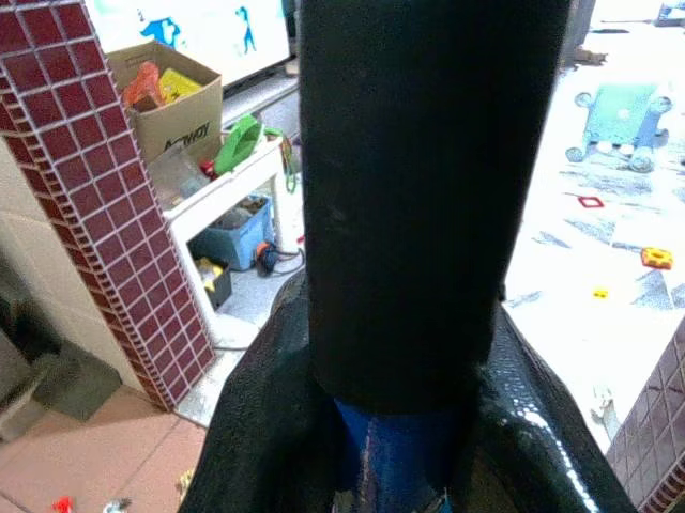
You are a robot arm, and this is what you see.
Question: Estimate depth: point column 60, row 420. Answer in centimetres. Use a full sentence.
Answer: Seen from the camera, point column 60, row 420 lies at a depth of 96.2cm.

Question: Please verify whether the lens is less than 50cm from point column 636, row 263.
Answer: No.

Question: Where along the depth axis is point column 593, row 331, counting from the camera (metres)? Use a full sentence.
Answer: The distance from the camera to point column 593, row 331 is 0.998m.

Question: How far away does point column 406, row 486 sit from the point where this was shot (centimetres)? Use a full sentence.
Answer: Along the camera's viewing axis, point column 406, row 486 is 6.4cm out.

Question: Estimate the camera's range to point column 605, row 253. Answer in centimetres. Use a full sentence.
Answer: In this image, the depth of point column 605, row 253 is roughly 119.8cm.

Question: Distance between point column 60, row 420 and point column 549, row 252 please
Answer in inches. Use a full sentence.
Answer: From point column 60, row 420 to point column 549, row 252 it is 51.2in.

